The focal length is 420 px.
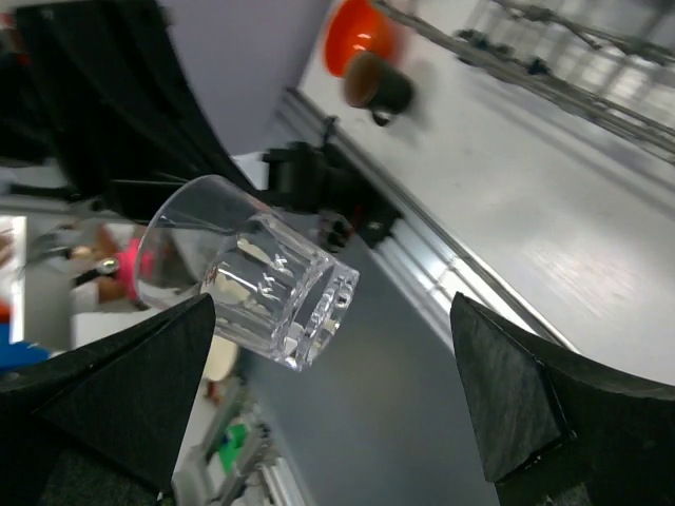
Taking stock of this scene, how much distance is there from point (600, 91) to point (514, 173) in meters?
0.106

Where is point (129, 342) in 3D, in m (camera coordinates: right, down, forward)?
(-0.050, 0.021, 0.096)

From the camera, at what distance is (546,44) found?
394mm

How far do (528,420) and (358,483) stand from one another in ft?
1.921

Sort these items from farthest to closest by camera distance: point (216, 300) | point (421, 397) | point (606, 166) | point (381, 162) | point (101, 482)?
point (381, 162) → point (421, 397) → point (606, 166) → point (216, 300) → point (101, 482)

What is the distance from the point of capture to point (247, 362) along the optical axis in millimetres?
853

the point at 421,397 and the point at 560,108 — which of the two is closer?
the point at 560,108

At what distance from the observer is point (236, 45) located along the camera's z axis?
69.6 cm

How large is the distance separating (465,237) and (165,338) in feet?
1.363

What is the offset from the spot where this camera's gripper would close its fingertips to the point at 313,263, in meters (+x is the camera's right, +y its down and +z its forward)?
(-0.007, -0.014, 0.015)

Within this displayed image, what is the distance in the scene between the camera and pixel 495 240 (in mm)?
449

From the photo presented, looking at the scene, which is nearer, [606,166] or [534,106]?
[606,166]

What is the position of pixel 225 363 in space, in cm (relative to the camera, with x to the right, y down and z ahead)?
(-25.4, 23.7, 87.2)

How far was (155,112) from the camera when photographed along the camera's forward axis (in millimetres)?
188

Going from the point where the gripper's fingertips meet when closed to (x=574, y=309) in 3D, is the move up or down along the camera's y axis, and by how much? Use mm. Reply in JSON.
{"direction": "down", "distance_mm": 36}

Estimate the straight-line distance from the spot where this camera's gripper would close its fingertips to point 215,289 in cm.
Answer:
4.4

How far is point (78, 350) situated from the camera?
92 millimetres

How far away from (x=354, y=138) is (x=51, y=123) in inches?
18.97

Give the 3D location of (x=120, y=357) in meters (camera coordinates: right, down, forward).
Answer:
(-0.048, 0.023, 0.088)

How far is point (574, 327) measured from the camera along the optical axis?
384 millimetres

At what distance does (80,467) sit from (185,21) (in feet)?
2.345

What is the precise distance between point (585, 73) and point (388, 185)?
10.52 inches

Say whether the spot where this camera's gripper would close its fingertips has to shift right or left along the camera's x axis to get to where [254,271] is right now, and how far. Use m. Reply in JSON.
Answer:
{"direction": "left", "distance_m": 0.029}

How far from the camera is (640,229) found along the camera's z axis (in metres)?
0.347

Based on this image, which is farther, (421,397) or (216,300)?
(421,397)

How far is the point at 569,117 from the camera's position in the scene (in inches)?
15.59

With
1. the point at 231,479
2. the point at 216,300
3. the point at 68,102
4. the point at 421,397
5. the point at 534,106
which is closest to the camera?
the point at 216,300
